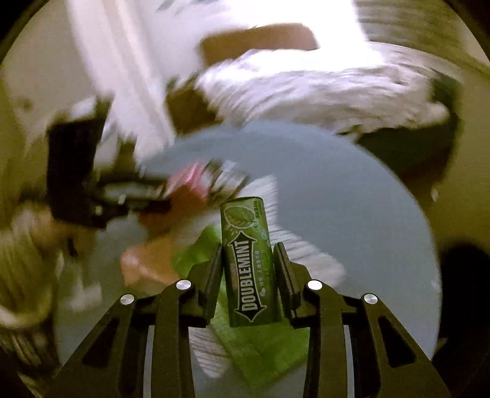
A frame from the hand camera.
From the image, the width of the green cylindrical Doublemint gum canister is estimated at 3 cm.
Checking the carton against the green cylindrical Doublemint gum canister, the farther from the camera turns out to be the carton.
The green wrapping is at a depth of 11 cm.
